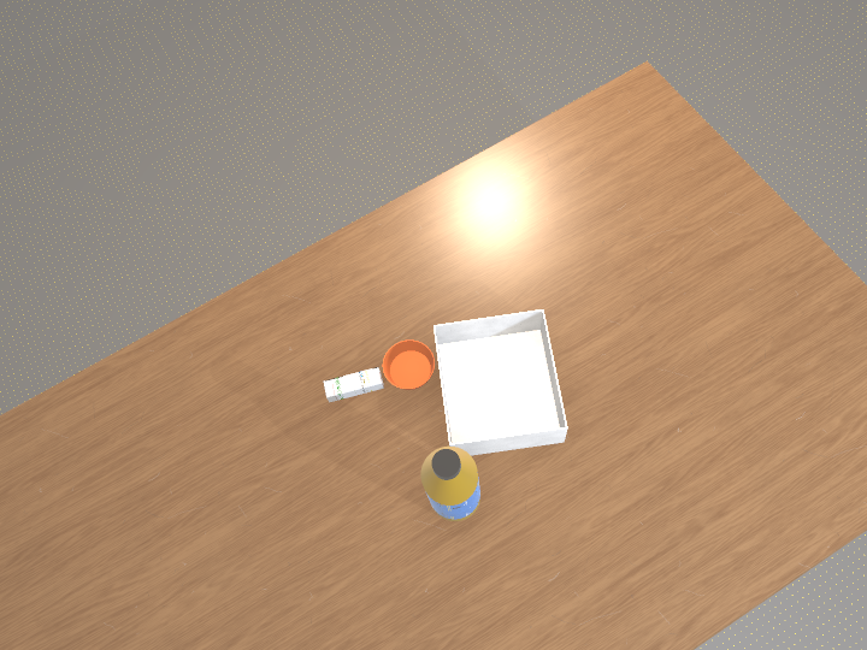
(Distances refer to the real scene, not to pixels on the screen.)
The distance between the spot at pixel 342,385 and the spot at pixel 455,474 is 0.255 m.
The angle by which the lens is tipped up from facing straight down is 25 deg.
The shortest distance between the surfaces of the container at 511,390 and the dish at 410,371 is 0.005 m.
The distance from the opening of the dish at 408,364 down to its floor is 0.020 m.
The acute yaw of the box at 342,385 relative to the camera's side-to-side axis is 14 deg.
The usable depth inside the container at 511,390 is 0.059 m.
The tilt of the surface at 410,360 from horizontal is 0 deg.
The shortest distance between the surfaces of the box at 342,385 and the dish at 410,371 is 0.005 m.
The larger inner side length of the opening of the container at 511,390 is 0.153 m.
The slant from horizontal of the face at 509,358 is 0 deg.
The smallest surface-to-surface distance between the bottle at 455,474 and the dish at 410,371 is 0.110 m.
